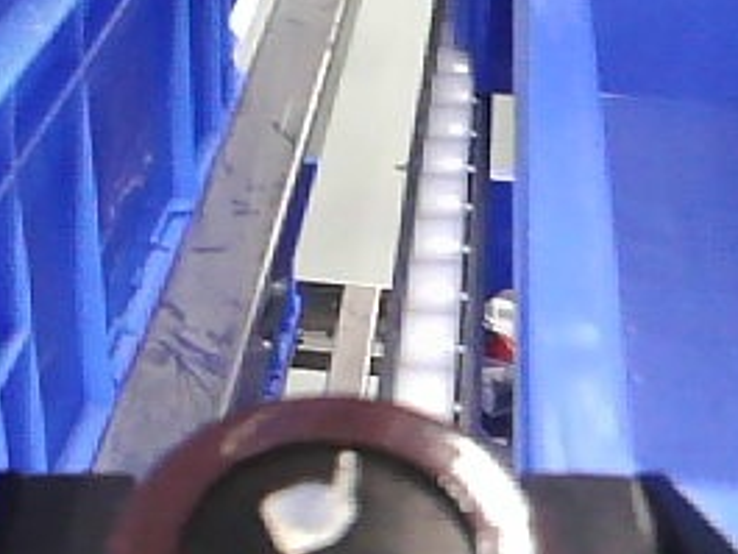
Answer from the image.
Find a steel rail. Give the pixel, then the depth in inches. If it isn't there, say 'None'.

<271, 162>, 24.8 inches

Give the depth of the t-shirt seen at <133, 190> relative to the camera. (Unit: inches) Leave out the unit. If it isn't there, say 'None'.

None

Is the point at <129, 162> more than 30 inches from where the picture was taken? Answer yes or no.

No.

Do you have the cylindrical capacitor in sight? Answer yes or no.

No.

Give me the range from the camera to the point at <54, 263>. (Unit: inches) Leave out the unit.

15.1

